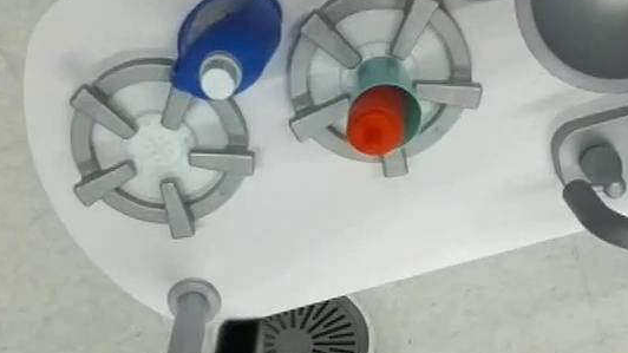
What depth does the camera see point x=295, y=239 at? 71 centimetres
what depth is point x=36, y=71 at 65 centimetres
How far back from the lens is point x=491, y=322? 133 centimetres
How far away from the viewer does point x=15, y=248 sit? 126 centimetres
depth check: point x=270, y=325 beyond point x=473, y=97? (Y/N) Y
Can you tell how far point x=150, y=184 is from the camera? 67 centimetres
